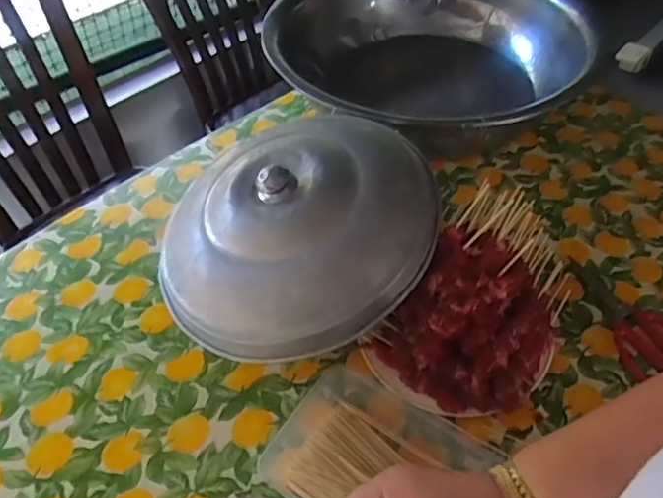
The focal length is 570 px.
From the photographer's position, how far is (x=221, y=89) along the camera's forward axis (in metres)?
1.69

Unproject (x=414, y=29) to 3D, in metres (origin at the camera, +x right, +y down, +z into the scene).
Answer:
(0.188, -0.498, 1.252)

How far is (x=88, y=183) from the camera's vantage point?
4.851 feet

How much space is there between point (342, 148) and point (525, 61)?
0.62 meters

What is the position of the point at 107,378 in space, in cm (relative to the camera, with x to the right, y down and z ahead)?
(-27.7, 16.0, 75.5)

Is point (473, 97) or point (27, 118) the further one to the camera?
point (27, 118)

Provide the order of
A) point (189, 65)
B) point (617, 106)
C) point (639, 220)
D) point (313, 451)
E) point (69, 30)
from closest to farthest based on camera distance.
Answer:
point (313, 451), point (639, 220), point (617, 106), point (69, 30), point (189, 65)

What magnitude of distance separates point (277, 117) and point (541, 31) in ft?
1.87

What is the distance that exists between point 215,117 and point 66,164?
0.43m

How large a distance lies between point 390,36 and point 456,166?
18.11 inches

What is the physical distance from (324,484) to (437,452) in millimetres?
130

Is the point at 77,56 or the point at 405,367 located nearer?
the point at 405,367

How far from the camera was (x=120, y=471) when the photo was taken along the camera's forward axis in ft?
2.25

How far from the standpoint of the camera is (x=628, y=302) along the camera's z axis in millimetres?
799

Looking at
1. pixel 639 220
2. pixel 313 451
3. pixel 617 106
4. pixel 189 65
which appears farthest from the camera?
pixel 189 65

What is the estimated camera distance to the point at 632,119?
3.469ft

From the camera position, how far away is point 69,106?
137.6cm

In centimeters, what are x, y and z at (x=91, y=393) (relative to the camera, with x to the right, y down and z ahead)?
(-29.3, 17.5, 74.7)

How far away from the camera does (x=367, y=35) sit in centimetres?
127.5

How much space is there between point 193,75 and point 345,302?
1150 millimetres

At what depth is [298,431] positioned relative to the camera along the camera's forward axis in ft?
2.25

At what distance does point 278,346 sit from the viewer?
65.6cm
